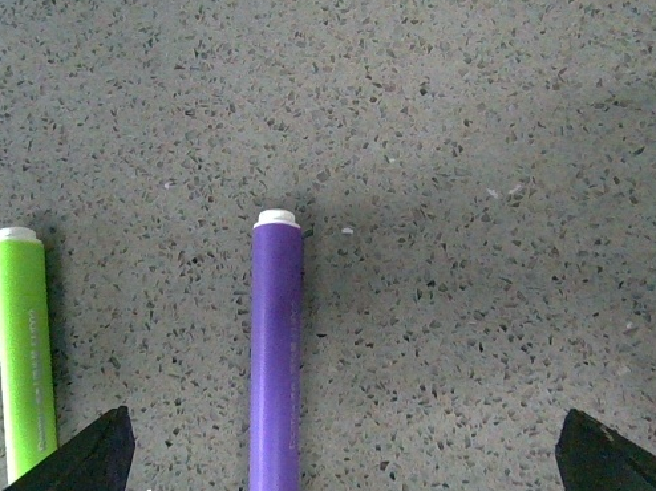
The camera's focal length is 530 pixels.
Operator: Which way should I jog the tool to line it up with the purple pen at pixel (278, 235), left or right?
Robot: Left
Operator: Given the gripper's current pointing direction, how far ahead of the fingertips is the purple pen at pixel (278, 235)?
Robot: 0.077 meters
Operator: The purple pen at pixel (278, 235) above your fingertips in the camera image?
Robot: Yes
